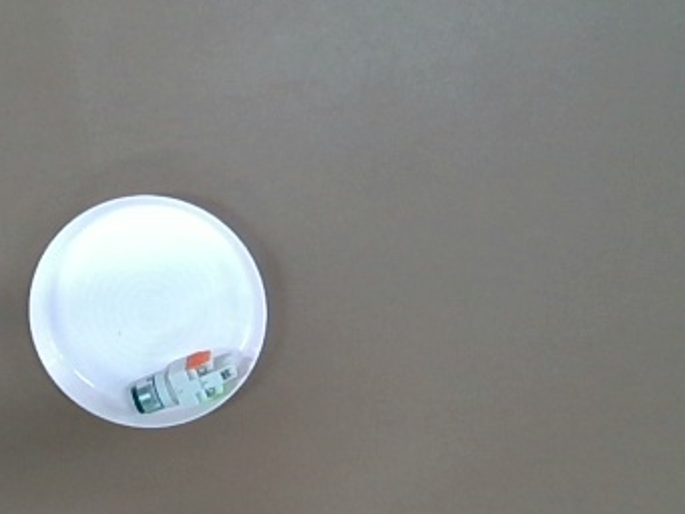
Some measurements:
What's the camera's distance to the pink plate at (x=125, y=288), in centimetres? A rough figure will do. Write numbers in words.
fifty-nine centimetres

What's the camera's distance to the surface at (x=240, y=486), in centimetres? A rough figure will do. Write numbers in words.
sixty-three centimetres

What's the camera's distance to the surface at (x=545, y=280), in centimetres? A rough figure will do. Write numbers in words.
sixty-four centimetres

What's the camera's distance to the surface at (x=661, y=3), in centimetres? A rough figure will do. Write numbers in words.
sixty-two centimetres

